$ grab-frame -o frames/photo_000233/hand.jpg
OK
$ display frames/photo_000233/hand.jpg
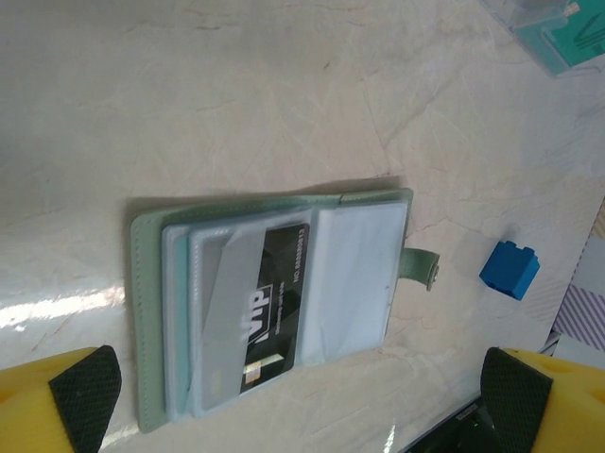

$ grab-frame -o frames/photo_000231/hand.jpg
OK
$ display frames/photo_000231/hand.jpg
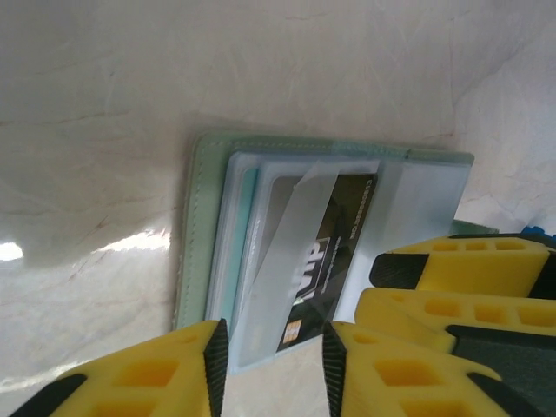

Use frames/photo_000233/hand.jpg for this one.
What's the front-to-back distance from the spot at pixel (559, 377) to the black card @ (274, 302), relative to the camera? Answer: The black card @ (274, 302) is 10.4 centimetres farther back.
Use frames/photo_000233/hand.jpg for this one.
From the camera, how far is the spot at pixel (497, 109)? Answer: I'd estimate 26.4 centimetres.
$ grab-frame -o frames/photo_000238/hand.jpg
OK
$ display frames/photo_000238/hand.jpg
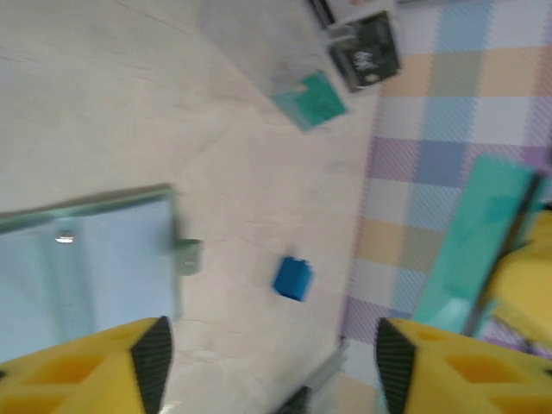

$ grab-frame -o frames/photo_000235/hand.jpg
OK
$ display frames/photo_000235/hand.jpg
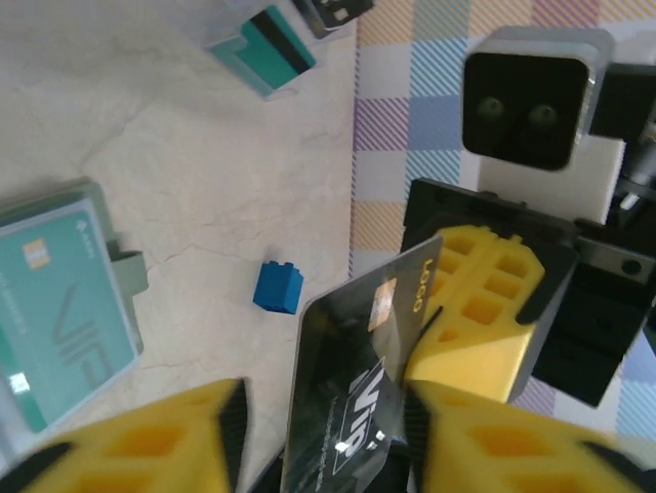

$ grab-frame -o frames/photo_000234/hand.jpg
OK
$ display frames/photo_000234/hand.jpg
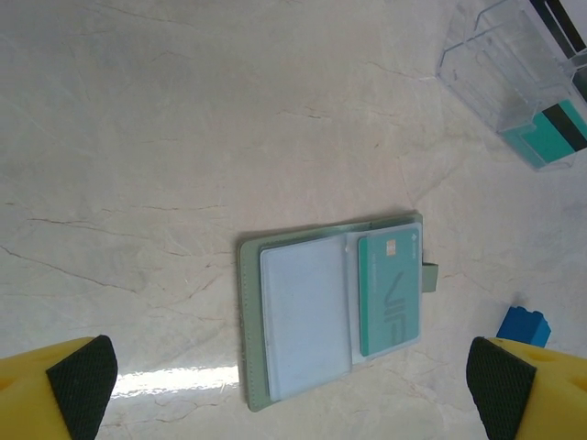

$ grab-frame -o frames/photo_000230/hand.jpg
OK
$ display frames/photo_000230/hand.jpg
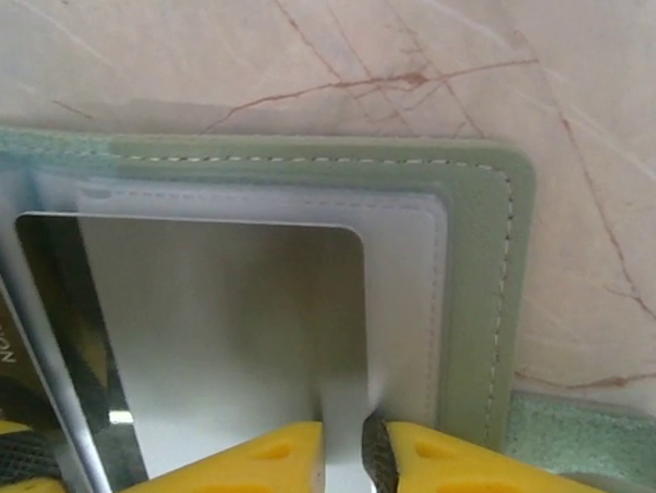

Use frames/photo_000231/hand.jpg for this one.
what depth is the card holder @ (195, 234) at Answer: It's 11.6 centimetres away.
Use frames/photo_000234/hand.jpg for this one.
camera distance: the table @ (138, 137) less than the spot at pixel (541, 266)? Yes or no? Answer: Yes.
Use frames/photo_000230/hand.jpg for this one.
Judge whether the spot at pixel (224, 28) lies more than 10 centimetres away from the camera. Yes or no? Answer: No.
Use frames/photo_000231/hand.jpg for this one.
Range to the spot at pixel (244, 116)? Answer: Looks like 11.2 centimetres.
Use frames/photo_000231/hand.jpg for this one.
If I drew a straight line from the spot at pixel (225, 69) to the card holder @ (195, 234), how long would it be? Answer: 5.4 centimetres
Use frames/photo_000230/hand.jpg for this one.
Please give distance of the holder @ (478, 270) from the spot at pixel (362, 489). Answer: Estimated: 4.8 centimetres.
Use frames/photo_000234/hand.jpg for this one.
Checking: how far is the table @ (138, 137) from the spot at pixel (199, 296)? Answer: I'd say 8.7 centimetres.
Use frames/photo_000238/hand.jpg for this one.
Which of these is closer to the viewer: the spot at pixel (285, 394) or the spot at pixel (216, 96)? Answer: I'd say the spot at pixel (216, 96).
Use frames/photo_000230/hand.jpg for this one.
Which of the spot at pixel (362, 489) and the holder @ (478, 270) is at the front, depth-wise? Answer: That's the holder @ (478, 270).
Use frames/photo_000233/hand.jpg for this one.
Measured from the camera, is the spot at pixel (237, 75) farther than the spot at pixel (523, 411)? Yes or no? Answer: Yes.
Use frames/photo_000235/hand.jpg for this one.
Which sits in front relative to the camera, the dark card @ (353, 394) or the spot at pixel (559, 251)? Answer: That would be the dark card @ (353, 394).
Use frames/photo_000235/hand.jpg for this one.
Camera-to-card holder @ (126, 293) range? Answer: Roughly 20.9 centimetres.
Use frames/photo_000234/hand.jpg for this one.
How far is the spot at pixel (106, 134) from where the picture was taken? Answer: I'd say 16.3 centimetres.
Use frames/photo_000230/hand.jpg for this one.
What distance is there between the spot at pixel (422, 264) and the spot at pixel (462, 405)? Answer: About 2.5 centimetres.
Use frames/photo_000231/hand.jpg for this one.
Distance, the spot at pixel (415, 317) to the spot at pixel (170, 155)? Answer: approx 8.7 centimetres
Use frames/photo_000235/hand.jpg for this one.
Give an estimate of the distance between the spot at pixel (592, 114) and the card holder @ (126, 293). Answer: My estimate is 21.8 centimetres.
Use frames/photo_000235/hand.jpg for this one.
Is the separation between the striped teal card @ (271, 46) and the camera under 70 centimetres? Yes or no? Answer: Yes.
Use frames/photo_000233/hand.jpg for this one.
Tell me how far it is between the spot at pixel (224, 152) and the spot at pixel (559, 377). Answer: About 12.7 centimetres, straight-line.
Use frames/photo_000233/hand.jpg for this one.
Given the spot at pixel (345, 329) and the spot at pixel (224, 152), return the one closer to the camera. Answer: The spot at pixel (224, 152), it seems.
